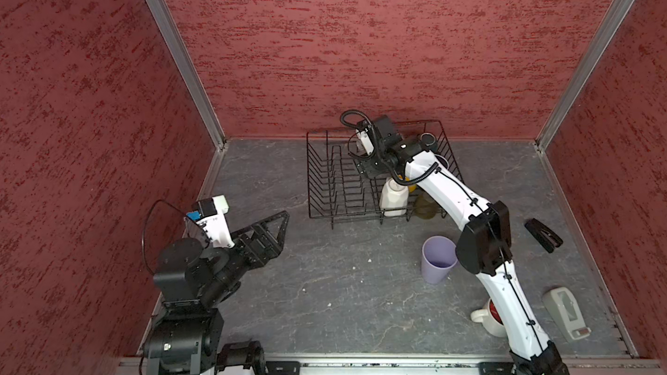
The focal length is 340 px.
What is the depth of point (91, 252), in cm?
68.7
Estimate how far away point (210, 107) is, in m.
1.154
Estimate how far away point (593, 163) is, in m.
1.018
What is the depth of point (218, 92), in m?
1.114
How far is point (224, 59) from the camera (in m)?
1.028
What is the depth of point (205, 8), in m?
0.903
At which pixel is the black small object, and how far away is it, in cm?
(549, 242), 96.6 cm
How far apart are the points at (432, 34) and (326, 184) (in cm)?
54.5
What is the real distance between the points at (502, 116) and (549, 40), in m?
0.293
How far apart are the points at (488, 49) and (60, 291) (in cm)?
114.7
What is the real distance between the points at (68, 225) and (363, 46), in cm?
79.9
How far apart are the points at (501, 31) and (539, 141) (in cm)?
49.9
